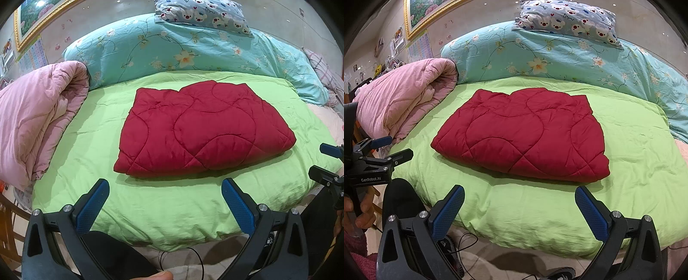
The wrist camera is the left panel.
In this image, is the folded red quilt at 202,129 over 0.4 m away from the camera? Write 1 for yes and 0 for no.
0
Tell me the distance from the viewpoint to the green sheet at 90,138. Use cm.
roughly 43.4 cm
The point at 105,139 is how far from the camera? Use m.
roughly 0.418 m
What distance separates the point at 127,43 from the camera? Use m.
roughly 0.517 m
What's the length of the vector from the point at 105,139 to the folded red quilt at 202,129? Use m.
roughly 0.316 m
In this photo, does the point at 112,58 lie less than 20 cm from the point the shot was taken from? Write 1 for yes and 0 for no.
0
